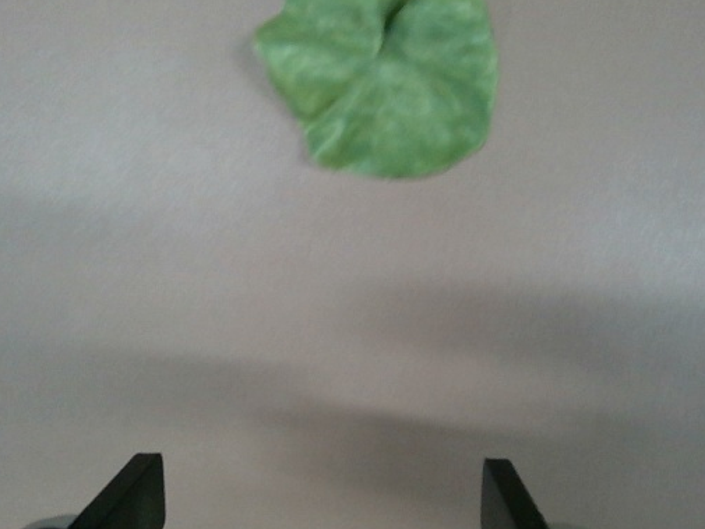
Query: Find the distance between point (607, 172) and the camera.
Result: 0.252 m.
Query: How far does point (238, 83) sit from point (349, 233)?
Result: 0.087 m.
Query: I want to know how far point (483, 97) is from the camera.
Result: 0.248 m.
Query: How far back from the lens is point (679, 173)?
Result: 0.251 m.
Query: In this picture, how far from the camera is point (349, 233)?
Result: 0.257 m.
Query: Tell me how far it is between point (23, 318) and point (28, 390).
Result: 0.035 m.
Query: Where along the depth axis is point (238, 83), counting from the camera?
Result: 0.254 m.
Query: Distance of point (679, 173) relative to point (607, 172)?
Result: 0.033 m.
